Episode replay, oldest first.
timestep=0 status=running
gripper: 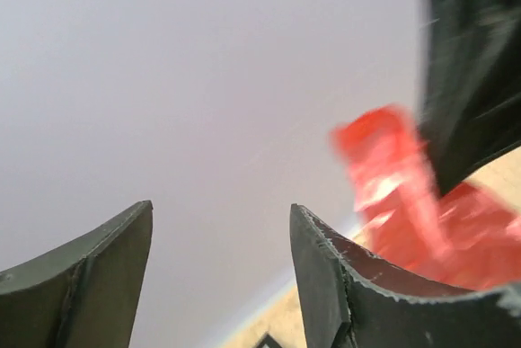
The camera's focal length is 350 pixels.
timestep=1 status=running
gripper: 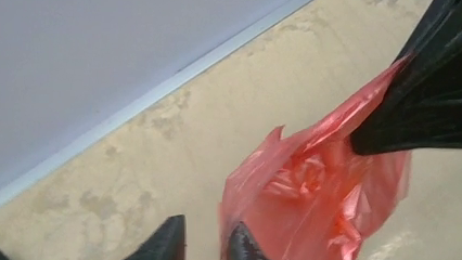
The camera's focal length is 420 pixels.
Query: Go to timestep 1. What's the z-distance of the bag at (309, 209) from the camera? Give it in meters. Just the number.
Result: 0.176
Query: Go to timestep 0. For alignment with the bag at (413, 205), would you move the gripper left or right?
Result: right
